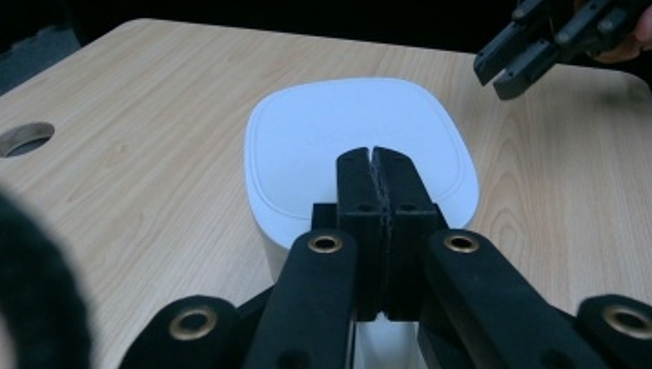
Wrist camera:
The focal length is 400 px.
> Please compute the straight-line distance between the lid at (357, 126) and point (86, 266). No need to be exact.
21 cm.
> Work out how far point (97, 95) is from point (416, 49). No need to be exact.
33 cm.
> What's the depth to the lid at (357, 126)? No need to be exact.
14 cm.
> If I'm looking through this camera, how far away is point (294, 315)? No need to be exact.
6 cm.
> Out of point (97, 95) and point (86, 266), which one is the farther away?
Point (97, 95).
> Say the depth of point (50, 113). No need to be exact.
38 cm.
